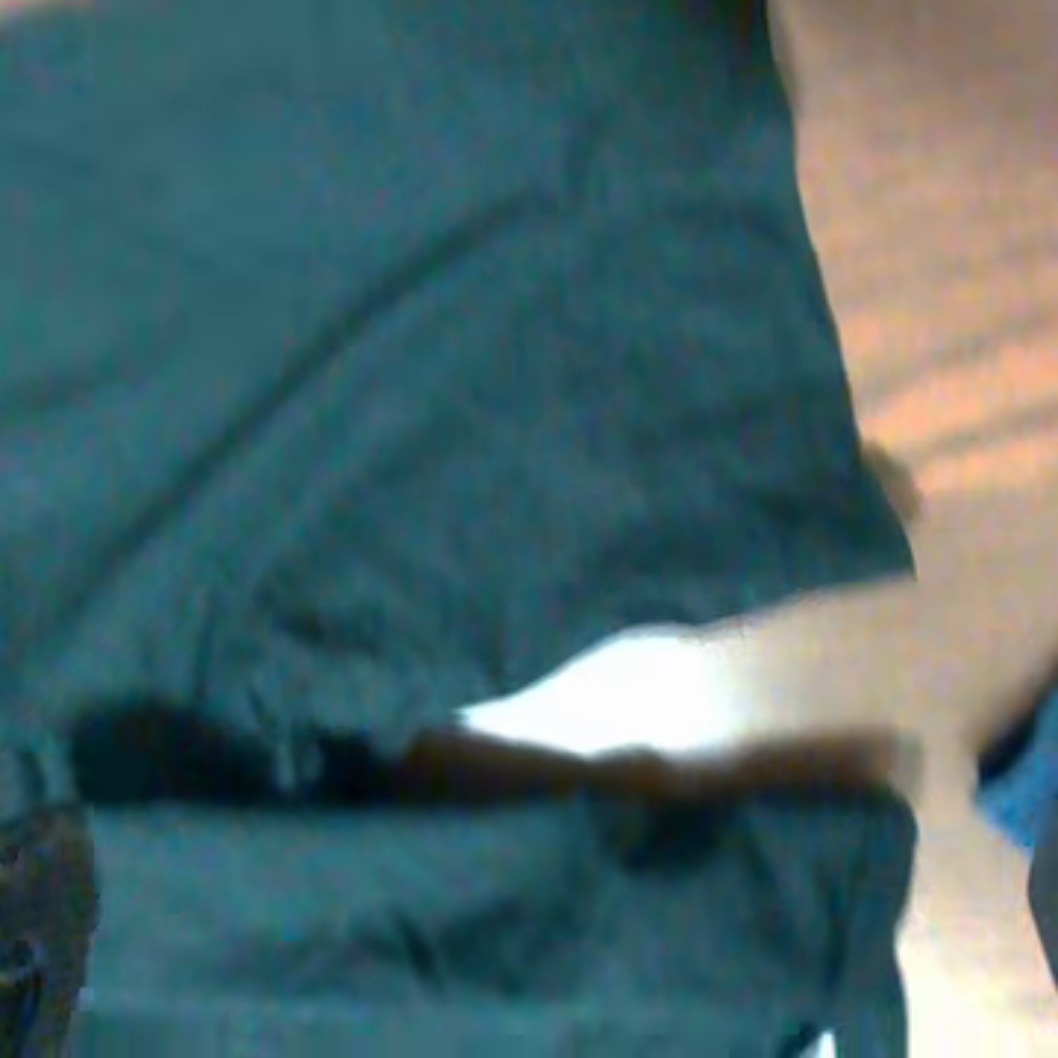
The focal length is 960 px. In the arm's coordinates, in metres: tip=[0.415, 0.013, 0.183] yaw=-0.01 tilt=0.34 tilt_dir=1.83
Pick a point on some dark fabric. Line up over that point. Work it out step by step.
Dark fabric: pixel (216, 386)
Going straight down, the gripper lands at: (619, 577)
Offset right in the picture ≈ -0.125 m
Offset up in the picture ≈ 0.057 m
Picture right, in the arm's axes = (cos(yaw), sin(yaw)) = (cos(-0.01), sin(-0.01)) = (1.000, -0.010)
Picture up, in the arm's axes = (-sin(yaw), cos(yaw)) = (0.010, 1.000)
Move = offset right × picture right + offset up × picture up = -0.125 × (1.000, -0.010) + 0.057 × (0.010, 1.000) = (-0.124, 0.058) m
New position = tip + move = (0.415, 0.013) + (-0.124, 0.058) = (0.291, 0.071) m
Length of the move = √((-0.124)² + 0.058²) = 0.137 m
Already lined up (within 0.02 m)? 0.137 ≥ 0.02, so no
